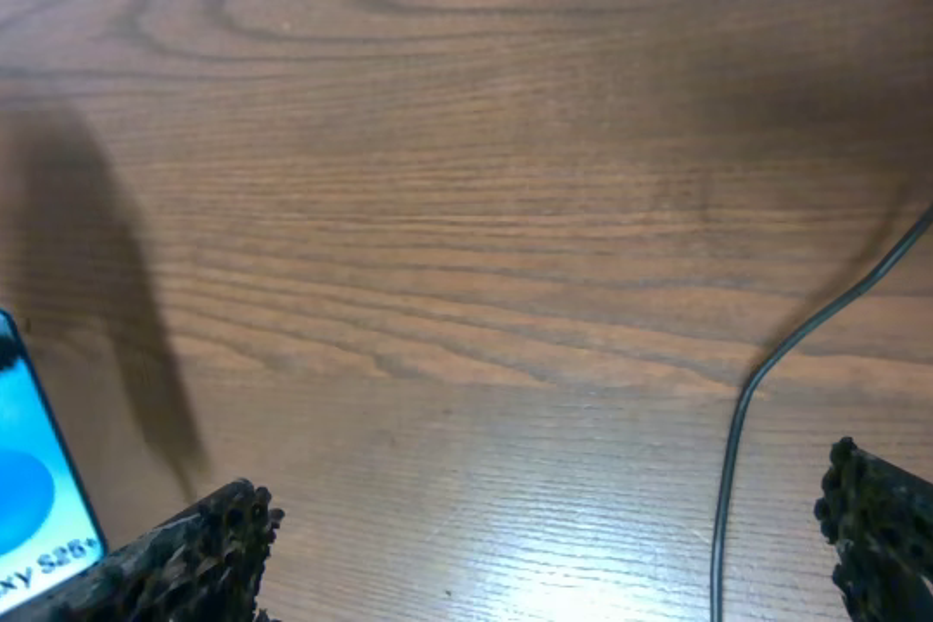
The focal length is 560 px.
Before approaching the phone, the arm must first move 24.6 centimetres left and 15.0 centimetres down.
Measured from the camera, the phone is 28.1 centimetres away.
